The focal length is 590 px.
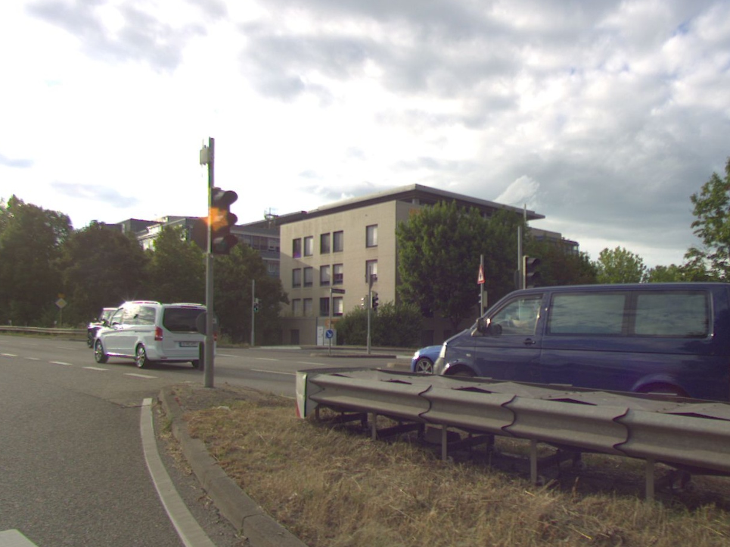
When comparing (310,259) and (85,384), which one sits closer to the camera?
(85,384)

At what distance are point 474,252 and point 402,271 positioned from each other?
6.21 m

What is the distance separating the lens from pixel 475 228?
2052 inches

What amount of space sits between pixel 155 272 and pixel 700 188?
47777 millimetres

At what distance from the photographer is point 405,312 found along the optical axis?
57.4 meters

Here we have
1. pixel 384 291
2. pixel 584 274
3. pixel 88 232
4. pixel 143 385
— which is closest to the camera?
pixel 143 385

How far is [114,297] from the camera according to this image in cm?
4684

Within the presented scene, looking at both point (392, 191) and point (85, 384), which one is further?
point (392, 191)

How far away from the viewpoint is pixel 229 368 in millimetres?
20148

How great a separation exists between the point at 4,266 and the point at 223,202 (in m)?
59.0

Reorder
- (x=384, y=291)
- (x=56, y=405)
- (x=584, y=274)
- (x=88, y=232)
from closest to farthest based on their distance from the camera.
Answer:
1. (x=56, y=405)
2. (x=88, y=232)
3. (x=384, y=291)
4. (x=584, y=274)

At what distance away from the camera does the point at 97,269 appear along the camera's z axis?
48.3 metres

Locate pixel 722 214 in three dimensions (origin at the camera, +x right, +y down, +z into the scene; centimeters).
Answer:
(2240, -365, 3534)

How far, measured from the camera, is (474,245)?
49.0 metres

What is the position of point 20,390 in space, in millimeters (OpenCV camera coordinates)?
(-6623, 2218, 12206)

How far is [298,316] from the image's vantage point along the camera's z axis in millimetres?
65474

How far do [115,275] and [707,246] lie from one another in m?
43.0

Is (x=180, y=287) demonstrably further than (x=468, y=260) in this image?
Yes

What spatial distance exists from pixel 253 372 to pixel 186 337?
2.31 meters

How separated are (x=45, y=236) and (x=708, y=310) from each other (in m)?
66.6

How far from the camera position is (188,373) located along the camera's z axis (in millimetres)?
17026

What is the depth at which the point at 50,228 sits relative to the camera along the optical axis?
62718 millimetres

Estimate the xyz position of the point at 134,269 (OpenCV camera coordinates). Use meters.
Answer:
(-17.92, -0.27, 49.05)
